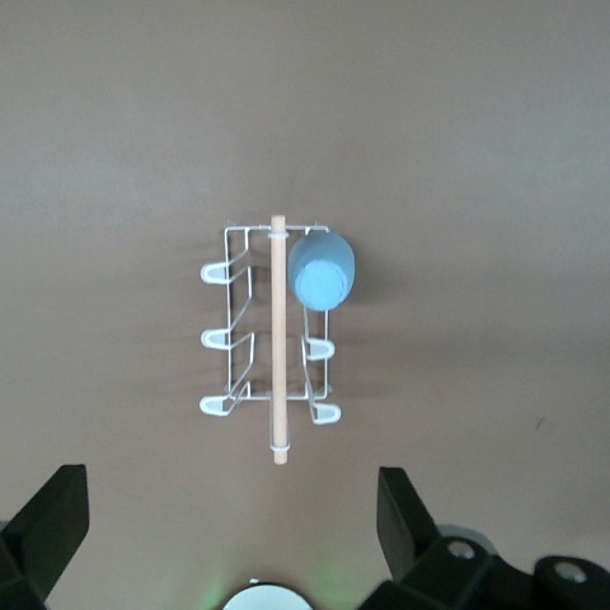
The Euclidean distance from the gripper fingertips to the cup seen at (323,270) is 33.9 centimetres.
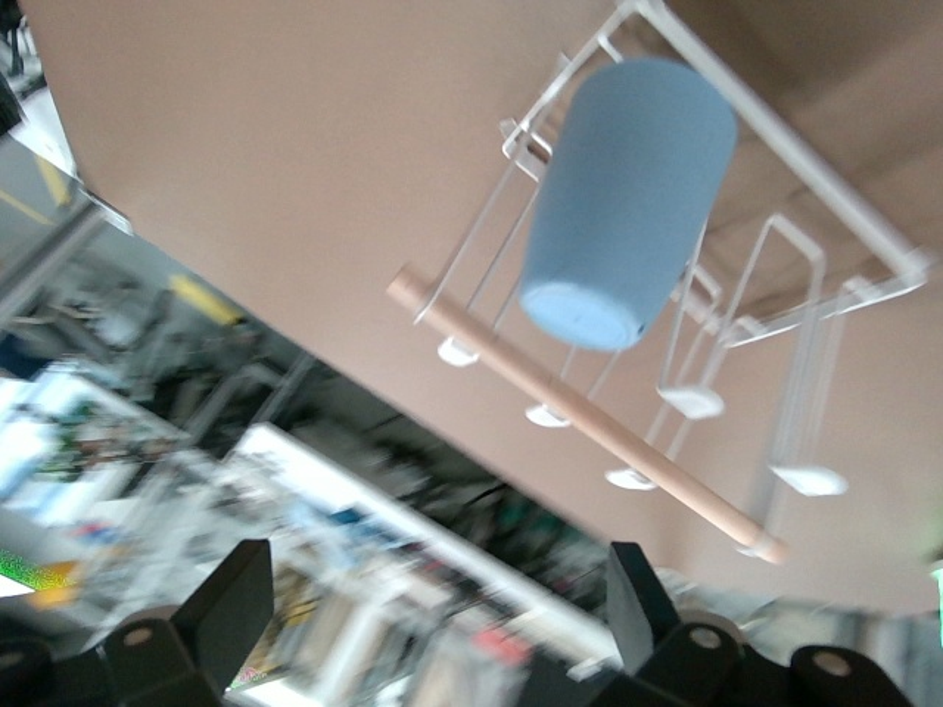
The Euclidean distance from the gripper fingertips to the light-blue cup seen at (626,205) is 14.4 centimetres.
